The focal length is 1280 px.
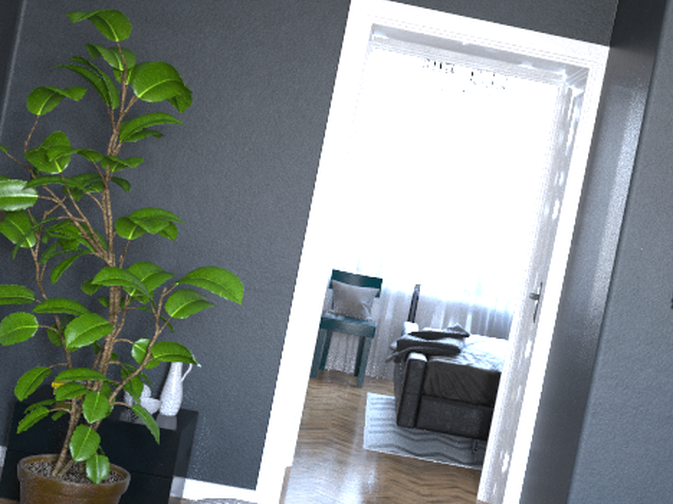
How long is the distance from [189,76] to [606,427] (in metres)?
2.38

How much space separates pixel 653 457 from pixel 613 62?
175 cm

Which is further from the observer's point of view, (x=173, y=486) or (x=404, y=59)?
(x=404, y=59)

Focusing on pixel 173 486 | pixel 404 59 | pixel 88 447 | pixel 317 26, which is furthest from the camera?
pixel 404 59

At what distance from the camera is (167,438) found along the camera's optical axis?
5.11 meters

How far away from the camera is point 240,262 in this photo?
5.60 m

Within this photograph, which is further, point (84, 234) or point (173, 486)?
point (173, 486)

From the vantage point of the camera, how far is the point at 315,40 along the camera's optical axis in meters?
5.54

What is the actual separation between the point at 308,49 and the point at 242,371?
1.42 metres

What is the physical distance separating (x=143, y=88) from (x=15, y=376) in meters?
1.79

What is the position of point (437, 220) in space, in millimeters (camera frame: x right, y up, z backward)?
(805, 251, -10090)

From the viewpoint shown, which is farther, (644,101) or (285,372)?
(285,372)

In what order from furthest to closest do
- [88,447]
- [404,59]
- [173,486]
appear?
[404,59] > [173,486] > [88,447]

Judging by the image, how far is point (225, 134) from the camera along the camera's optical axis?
5574 mm

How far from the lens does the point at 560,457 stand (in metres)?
4.76

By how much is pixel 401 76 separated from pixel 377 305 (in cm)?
182

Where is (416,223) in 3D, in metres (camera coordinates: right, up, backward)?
(0.63, 0.23, -10.07)

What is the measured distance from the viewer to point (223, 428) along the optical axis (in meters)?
5.63

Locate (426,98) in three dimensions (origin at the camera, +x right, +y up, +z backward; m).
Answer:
(0.71, 1.21, -10.02)

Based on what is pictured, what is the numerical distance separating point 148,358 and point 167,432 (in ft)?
2.24

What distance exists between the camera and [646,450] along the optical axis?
4430mm

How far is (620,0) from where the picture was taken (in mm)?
5399

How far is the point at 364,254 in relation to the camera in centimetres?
1009
